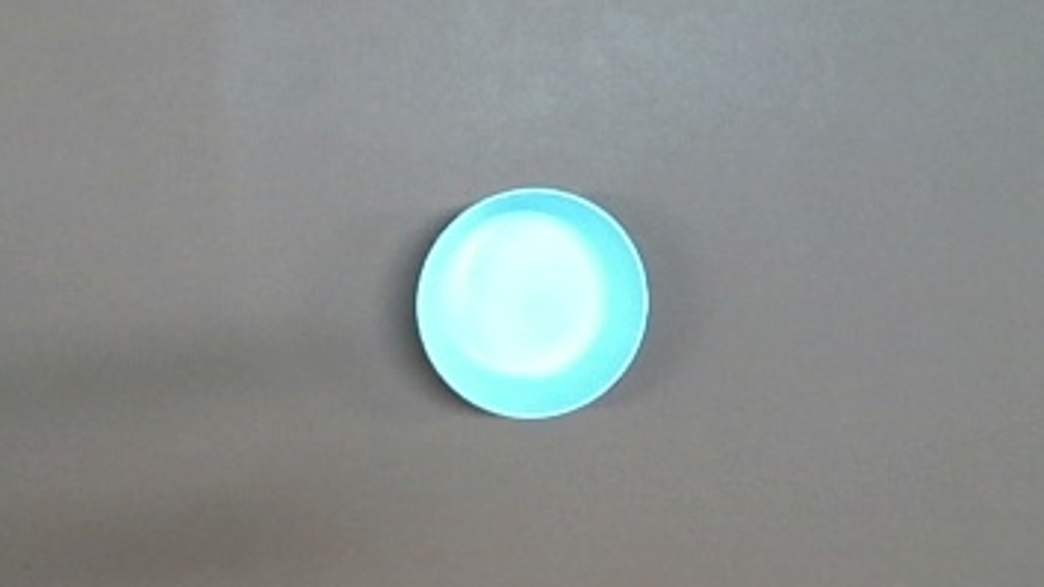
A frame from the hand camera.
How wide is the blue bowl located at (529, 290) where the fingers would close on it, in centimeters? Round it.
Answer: Approximately 12 cm
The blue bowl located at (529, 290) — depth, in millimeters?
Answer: Approximately 616 mm
